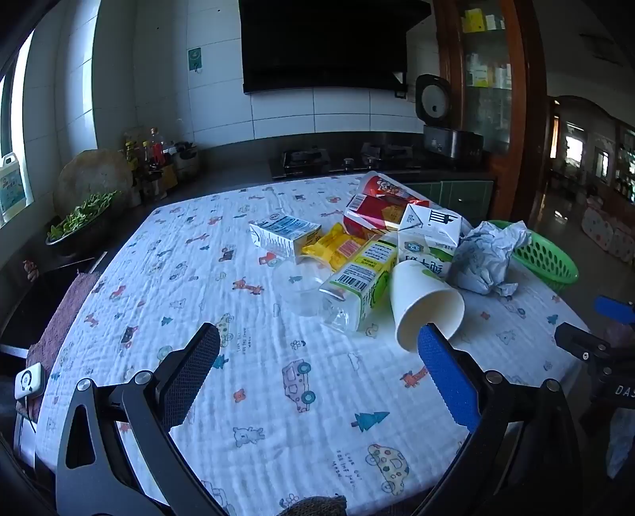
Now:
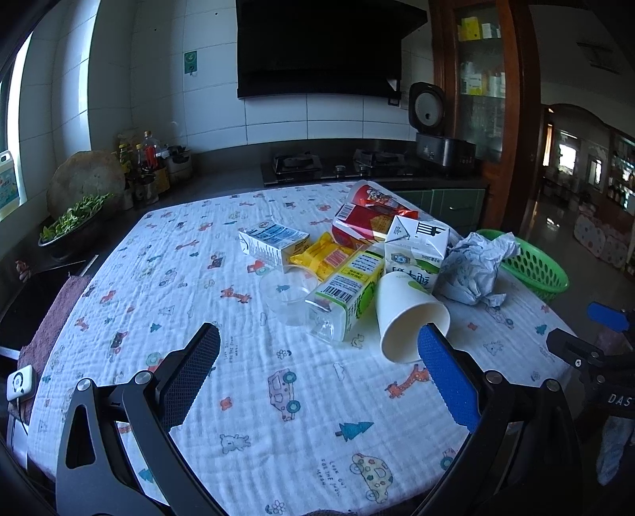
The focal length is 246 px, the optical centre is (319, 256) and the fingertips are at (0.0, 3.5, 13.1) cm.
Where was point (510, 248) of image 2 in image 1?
[522, 237]
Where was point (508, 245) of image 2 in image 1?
[519, 234]
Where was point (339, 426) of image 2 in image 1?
[354, 416]
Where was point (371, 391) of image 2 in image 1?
[386, 381]
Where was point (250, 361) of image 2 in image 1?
[263, 352]
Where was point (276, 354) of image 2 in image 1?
[290, 345]
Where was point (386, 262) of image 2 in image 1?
[399, 251]
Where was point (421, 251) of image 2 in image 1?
[434, 239]
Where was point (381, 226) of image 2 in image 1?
[393, 216]
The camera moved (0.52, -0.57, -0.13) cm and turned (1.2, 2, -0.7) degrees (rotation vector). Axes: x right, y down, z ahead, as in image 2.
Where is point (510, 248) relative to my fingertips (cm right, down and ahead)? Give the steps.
Same point in image 1: (522, 237)
Lens distortion: too large to triangulate
Depth by eye ≈ 24.0 cm
Right of the camera ≈ 24.1 cm
Down from the camera ≈ -1.0 cm
From the fingertips = (right, down, depth) - fingertips = (24.1, -1.0, 24.0) - (0.0, 3.5, 13.1) = (24.1, -4.5, 10.9) cm
Would the fingertips close on that exact spot? no
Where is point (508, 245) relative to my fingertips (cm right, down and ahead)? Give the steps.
Same point in image 1: (519, 234)
Lens distortion: too large to triangulate
Depth by eye ≈ 24.1 cm
Right of the camera ≈ 23.8 cm
Down from the camera ≈ -1.3 cm
From the fingertips = (right, down, depth) - fingertips = (23.8, -1.3, 24.1) - (0.0, 3.5, 13.1) = (23.8, -4.8, 11.0) cm
Would the fingertips close on that exact spot? no
